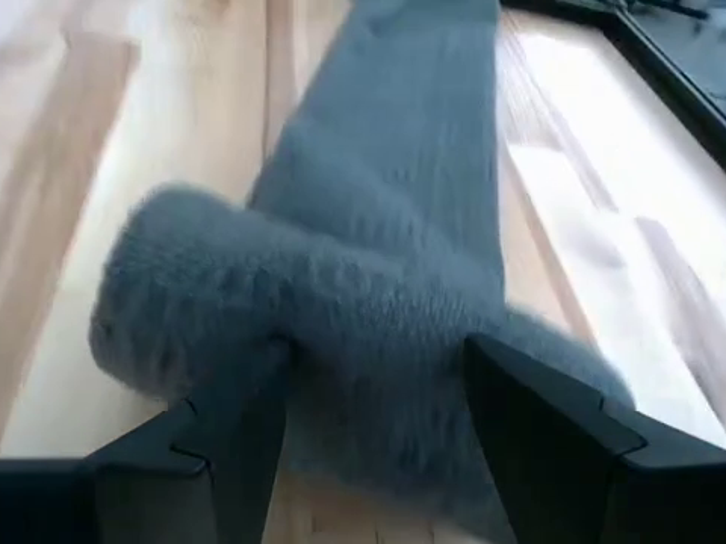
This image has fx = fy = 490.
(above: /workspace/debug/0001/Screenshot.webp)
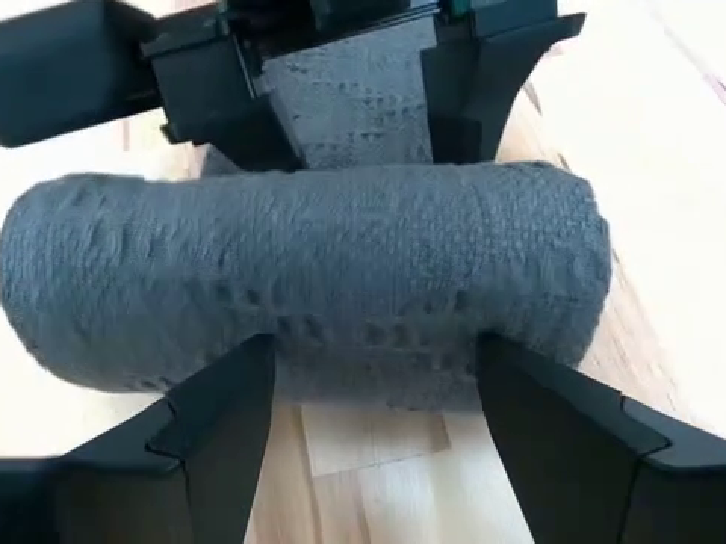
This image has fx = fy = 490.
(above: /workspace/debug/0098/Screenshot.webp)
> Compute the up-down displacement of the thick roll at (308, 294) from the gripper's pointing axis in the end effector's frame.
up by 0.6 in
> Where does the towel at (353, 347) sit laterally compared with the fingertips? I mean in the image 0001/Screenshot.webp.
left by 0.3 in
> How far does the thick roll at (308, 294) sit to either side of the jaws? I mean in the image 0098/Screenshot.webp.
left by 0.7 in
